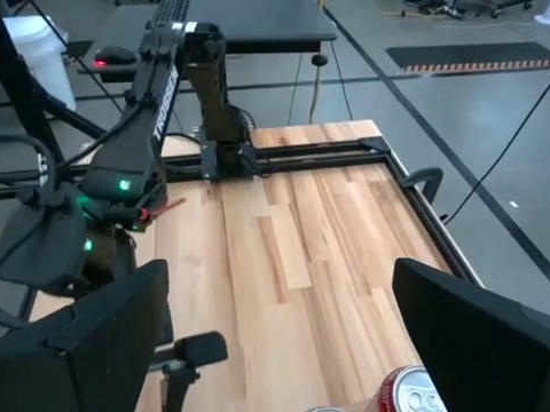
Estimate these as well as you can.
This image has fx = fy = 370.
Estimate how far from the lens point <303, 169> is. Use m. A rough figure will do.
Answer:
0.87 m
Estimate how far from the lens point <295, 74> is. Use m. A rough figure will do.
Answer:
3.09 m
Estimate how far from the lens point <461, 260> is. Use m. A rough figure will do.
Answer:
0.68 m
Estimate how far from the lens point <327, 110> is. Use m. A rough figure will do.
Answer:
2.76 m
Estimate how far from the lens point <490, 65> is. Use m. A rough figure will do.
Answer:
3.38 m
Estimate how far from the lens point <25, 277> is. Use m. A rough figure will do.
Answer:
0.24 m
